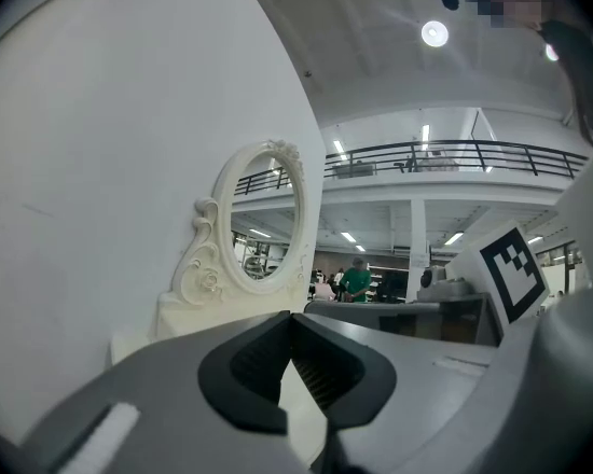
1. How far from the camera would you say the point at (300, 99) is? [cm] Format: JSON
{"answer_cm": 94.2}
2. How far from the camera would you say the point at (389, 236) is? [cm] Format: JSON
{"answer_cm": 490.3}
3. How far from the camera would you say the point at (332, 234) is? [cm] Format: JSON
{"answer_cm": 547.1}
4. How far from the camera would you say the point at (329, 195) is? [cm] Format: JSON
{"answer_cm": 334.4}
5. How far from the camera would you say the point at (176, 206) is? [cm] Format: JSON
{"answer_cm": 38.7}
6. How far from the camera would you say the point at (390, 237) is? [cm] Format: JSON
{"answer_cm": 493.9}
